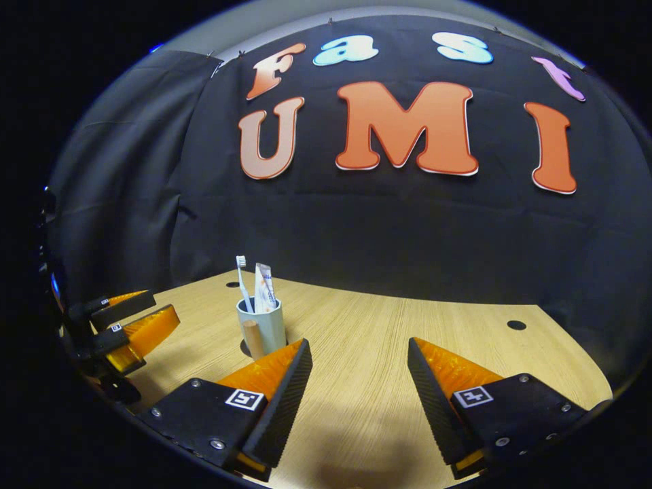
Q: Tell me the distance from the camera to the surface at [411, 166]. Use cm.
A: 41.7 centimetres
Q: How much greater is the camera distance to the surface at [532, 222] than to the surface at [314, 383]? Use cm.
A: 6.1 centimetres
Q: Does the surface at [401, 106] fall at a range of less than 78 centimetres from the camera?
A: Yep
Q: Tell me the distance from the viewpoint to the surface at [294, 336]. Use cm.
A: 39.3 centimetres
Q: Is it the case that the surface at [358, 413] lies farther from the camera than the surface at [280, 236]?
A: Nope
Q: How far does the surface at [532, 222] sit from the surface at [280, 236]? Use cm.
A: 66.9 centimetres
